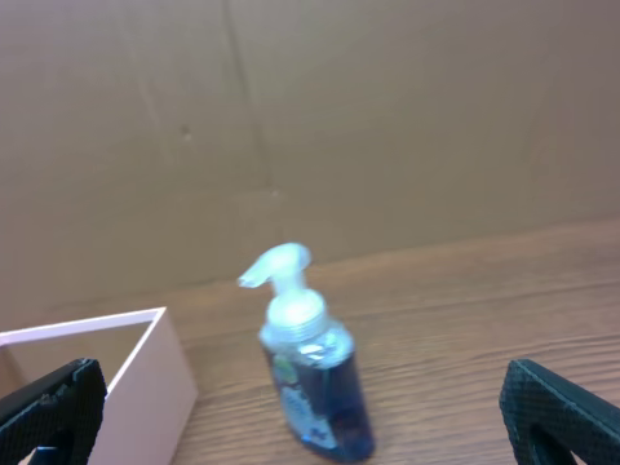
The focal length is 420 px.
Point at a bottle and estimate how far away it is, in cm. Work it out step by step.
Position in the image: (305, 337)
Edges: (270, 370), (353, 341)
Apparent span = √((353 − 270)² + (370 − 341)²) = 88 px
True span ≈ 6.4 cm
Distance from the camera = focal length × true span ÷ apparent span = 420 × 6.4 ÷ 88 = 30.5 cm
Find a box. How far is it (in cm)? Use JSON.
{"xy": [155, 415], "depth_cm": 33.6}
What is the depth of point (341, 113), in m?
0.566
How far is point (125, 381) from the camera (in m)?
0.303
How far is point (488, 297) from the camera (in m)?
0.468
